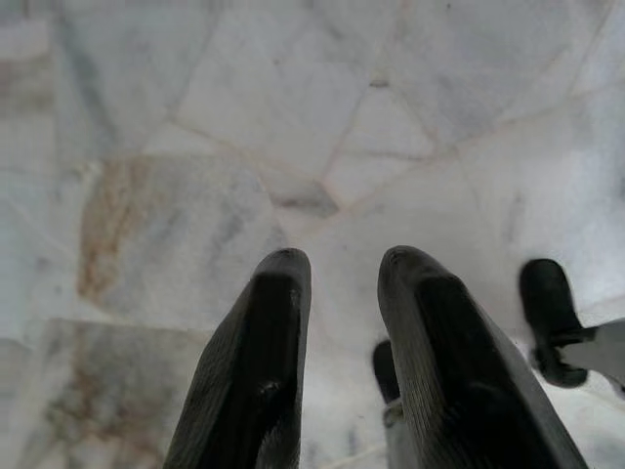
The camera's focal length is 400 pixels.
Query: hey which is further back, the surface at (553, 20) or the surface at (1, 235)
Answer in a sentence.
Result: The surface at (1, 235) is deeper.
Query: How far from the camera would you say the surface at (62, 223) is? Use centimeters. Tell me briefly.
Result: Depth: 80.7 cm.
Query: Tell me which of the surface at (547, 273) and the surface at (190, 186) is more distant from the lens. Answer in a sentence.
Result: The surface at (190, 186) is further.
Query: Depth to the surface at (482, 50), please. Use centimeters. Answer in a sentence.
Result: That's 67.6 cm.
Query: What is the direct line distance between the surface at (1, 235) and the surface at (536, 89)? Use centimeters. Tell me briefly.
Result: Approximately 107.6 cm.
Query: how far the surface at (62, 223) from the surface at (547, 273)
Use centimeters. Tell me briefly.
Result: Somewhere around 91.0 cm.
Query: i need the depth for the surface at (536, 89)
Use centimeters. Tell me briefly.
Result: Approximately 65.8 cm.
